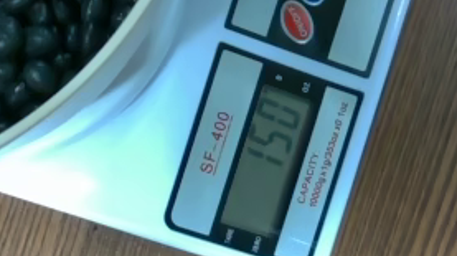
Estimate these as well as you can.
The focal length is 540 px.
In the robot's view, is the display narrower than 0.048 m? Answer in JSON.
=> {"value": true}
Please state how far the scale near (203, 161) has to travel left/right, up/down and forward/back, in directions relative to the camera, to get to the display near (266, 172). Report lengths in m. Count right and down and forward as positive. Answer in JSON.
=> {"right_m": 0.022, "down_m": 0.004, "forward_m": 0.003}
